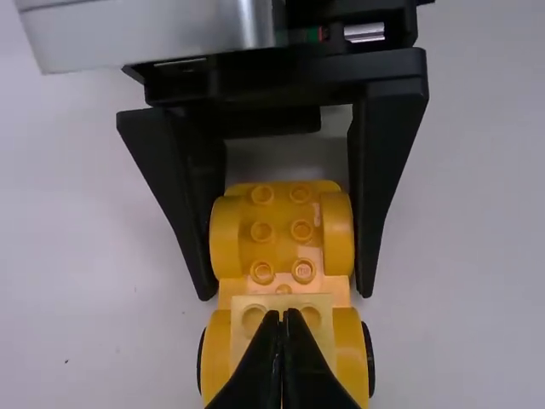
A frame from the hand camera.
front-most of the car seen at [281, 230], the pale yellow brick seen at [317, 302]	The pale yellow brick
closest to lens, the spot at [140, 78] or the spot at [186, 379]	The spot at [140, 78]
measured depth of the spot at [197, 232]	129 millimeters
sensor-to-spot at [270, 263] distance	131 millimeters
